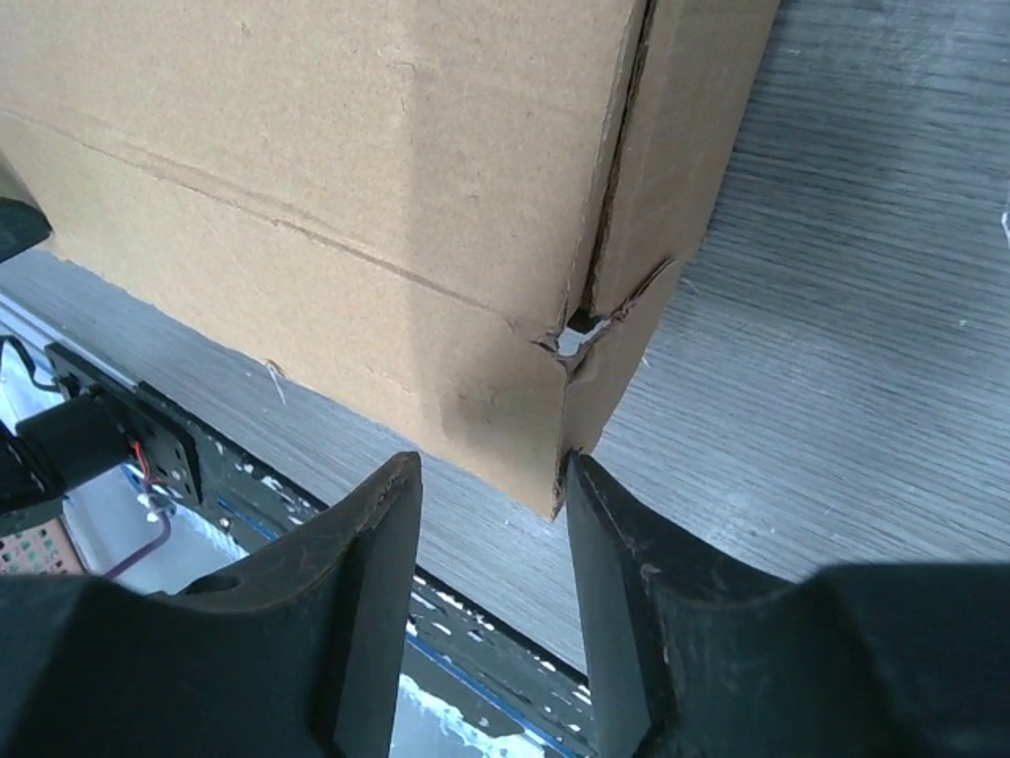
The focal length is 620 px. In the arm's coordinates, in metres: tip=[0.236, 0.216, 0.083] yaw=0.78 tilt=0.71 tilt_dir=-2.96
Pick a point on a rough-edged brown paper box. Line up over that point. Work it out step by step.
Rough-edged brown paper box: pixel (381, 196)
Spot straight below the gripper: (487, 460)
Offset right in the image: about -0.019 m
Offset up in the image: about 0.061 m
Image right, in the arm's axes = (cos(yaw), sin(yaw)) = (cos(0.78), sin(0.78)) = (0.711, 0.703)
Image up, in the arm's axes = (-sin(yaw), cos(yaw)) = (-0.703, 0.711)
Move = offset right * image right + offset up * image up = -0.019 * (0.711, 0.703) + 0.061 * (-0.703, 0.711) = (-0.056, 0.030) m
Target = tip + move = (0.236, 0.216) + (-0.056, 0.030) = (0.180, 0.246) m
Length of the move = sqrt((-0.056)^2 + 0.030^2) = 0.064 m
Lined up before the move (within 0.02 m)? 0.064 >= 0.02, so no
